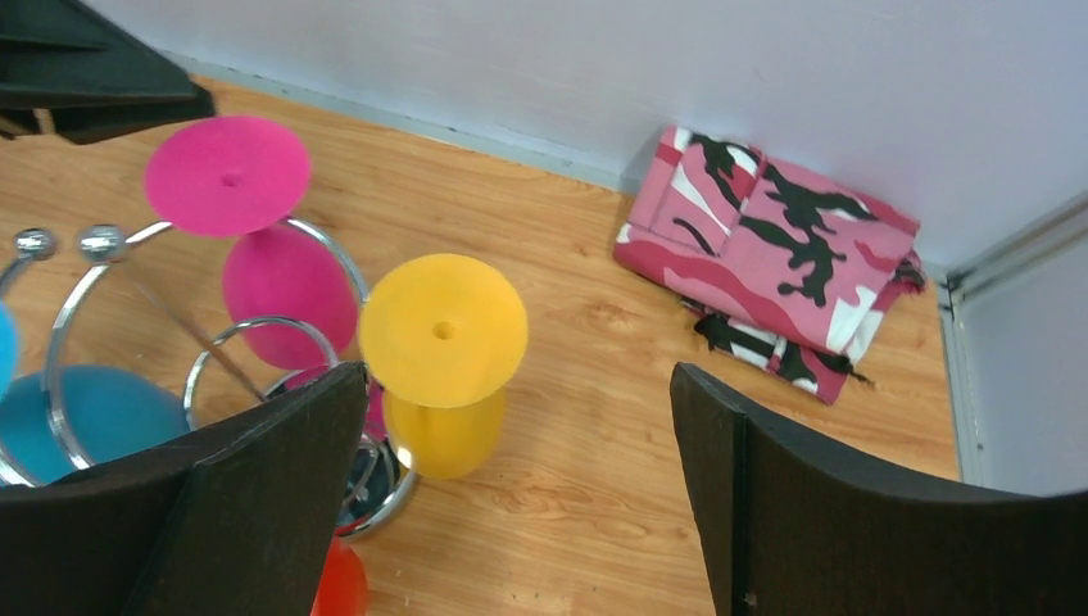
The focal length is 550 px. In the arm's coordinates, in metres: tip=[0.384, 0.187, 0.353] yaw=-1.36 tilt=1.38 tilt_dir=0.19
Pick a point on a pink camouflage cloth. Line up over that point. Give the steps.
Pink camouflage cloth: at (780, 250)
Going straight down, the gripper lands at: (478, 532)
Offset right in the image ≈ 0.262 m
Offset up in the image ≈ 0.236 m
Image right, in the arm's axes = (cos(yaw), sin(yaw)) = (cos(-1.36), sin(-1.36)) = (0.209, -0.978)
Image up, in the arm's axes = (-sin(yaw), cos(yaw)) = (0.978, 0.209)
Move = offset right × image right + offset up × image up = 0.262 × (0.209, -0.978) + 0.236 × (0.978, 0.209) = (0.286, -0.207) m
New position = tip + move = (0.384, 0.187) + (0.286, -0.207) = (0.670, -0.020) m
Length of the move = √(0.286² + (-0.207)²) = 0.353 m
Already lined up (within 0.02 m)? 0.353 ≥ 0.02, so no
